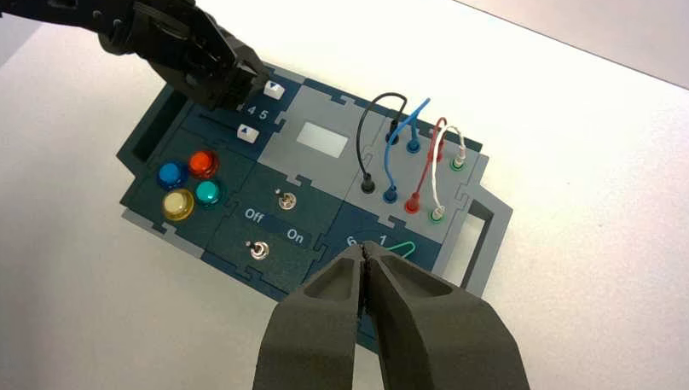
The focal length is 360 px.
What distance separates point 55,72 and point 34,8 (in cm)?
41.5

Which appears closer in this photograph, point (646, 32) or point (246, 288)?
point (246, 288)

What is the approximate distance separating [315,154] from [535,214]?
0.261 m

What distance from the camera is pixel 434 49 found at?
1.616 ft

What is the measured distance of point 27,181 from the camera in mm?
477

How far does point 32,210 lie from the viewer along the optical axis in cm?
46.4

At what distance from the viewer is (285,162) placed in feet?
1.188

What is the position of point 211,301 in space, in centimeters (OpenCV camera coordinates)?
(-15.2, 12.2, 41.2)

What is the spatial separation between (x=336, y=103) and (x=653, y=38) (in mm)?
435

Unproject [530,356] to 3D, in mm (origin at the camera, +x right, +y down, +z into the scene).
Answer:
(191, 166, 372)

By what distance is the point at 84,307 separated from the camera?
0.420 meters

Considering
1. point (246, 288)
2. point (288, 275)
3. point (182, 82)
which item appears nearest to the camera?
point (182, 82)

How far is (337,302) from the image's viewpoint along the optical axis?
8.5 cm

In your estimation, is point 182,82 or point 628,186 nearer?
point 182,82

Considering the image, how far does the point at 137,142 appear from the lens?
38.3 cm

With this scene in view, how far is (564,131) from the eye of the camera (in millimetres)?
444

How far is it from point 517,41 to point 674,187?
255 mm

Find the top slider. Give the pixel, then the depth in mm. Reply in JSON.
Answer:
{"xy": [273, 90], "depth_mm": 374}
